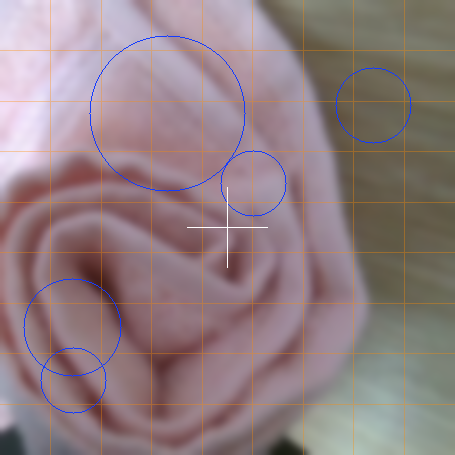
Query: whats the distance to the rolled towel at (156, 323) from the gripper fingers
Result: 2.1 in
